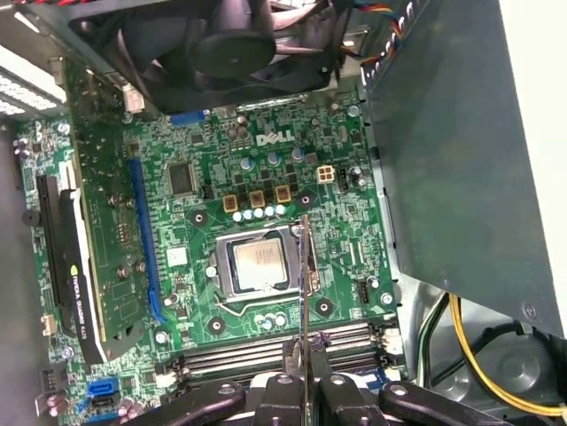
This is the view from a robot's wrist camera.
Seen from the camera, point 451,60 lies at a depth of 14 centimeters.
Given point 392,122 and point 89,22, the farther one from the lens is point 392,122.
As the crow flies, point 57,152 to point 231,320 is 17 centimeters.
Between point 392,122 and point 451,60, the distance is 8 centimeters.
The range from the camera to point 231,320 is 24 centimeters.
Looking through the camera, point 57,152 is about 25 centimeters away.
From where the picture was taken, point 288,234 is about 24 centimeters away.
